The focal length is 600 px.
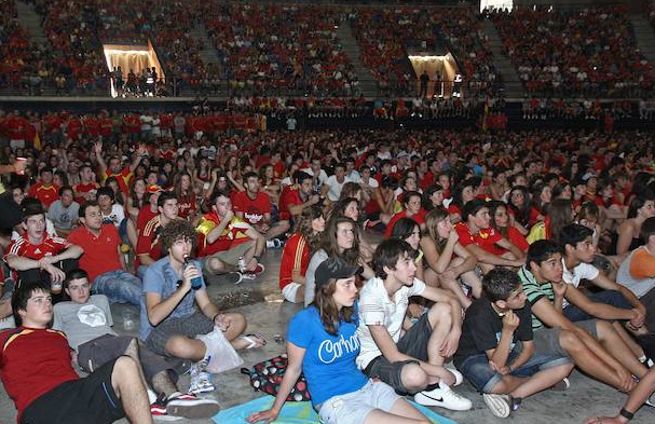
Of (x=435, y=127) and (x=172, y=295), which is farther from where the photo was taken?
(x=435, y=127)

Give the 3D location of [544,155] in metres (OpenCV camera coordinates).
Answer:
(5.70, -1.48, 16.20)

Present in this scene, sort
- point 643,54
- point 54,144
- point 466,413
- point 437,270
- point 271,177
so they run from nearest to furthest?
point 466,413
point 437,270
point 271,177
point 54,144
point 643,54

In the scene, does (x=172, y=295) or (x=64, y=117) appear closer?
(x=172, y=295)

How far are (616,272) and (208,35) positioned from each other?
30.5 meters

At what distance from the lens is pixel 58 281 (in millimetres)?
5941

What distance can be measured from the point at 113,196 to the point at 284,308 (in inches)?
135

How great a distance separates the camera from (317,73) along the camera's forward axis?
103 feet

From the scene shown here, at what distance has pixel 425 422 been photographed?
3.56 meters

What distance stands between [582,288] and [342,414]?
3.33 meters

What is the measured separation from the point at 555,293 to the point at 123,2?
33524 millimetres

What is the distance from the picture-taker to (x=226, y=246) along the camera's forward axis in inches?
343

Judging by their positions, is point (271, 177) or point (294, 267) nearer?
point (294, 267)

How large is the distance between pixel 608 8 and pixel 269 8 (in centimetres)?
2150

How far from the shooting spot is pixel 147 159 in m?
13.0

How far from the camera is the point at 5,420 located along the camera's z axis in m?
4.44

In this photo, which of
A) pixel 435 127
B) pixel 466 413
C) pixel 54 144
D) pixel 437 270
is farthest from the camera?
pixel 435 127

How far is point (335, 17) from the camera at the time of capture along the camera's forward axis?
36.7 metres

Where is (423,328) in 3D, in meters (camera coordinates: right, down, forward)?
(0.81, 0.99, 5.13)

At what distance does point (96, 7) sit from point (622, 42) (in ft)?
98.7

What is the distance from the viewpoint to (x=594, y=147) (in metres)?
18.7

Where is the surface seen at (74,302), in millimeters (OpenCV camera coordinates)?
(-2304, 827, 5312)

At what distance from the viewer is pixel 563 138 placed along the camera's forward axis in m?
20.7
